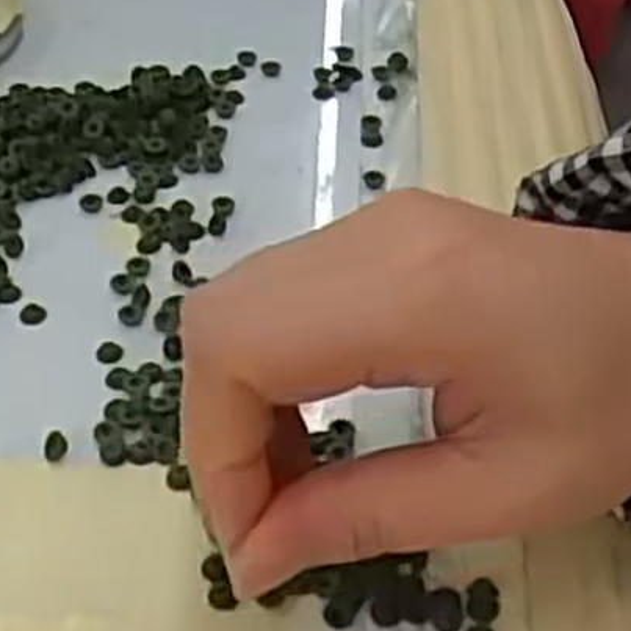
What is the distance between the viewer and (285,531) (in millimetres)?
240

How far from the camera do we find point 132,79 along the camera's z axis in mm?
426

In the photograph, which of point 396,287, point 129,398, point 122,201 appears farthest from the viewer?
point 122,201

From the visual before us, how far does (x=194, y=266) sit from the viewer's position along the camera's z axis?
1.199 feet

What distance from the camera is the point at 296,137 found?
1.364 ft

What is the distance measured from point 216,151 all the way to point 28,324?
92 millimetres

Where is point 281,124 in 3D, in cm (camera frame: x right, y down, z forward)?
(-1.2, -6.6, 42.1)

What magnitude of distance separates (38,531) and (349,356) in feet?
0.374

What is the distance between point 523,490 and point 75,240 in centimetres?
18.0

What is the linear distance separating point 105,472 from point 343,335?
0.110m

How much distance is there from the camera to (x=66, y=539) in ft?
0.985

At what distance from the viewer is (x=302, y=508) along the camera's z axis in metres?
0.239

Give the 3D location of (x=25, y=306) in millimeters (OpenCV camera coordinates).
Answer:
(-81, -3, 350)

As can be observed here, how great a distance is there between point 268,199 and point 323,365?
0.169 meters

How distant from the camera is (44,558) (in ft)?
0.973

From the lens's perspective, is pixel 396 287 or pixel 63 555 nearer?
pixel 396 287

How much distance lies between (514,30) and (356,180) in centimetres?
9.9

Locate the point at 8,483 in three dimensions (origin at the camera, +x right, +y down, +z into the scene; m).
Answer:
(-0.075, 0.041, 0.309)

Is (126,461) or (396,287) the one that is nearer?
(396,287)

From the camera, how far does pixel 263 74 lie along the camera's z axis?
1.427ft

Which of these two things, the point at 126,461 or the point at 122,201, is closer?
the point at 126,461

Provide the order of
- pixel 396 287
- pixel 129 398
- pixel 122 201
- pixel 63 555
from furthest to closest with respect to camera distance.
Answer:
pixel 122 201 → pixel 129 398 → pixel 63 555 → pixel 396 287

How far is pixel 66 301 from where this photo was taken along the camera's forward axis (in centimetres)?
35.3
